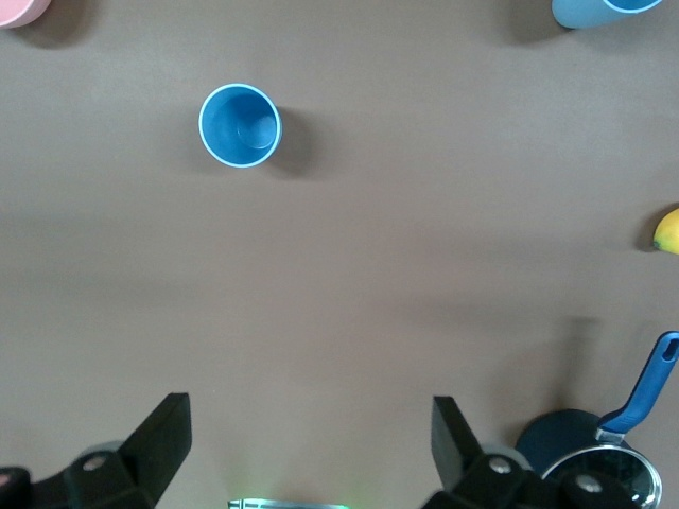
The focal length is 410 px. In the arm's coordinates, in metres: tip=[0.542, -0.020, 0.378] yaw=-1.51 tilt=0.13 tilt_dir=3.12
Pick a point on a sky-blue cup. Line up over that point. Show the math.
Sky-blue cup: at (239, 121)
Spot straight below the gripper: (333, 229)
Error right in the image ≈ -0.111 m
Error up in the image ≈ 0.136 m
Image right, in the arm's axes = (cos(yaw), sin(yaw)) = (cos(-1.51), sin(-1.51)) = (0.061, -0.998)
Image up, in the arm's axes = (-sin(yaw), cos(yaw)) = (0.998, 0.061)
Move = error right × image right + error up × image up = -0.111 × (0.061, -0.998) + 0.136 × (0.998, 0.061) = (0.129, 0.119) m
Target = tip + move = (0.542, -0.020) + (0.129, 0.119) = (0.671, 0.099) m
Distance to move = √(0.129² + 0.119²) = 0.176 m
Already lined up (within 0.02 m)? 0.176 ≥ 0.02, so no
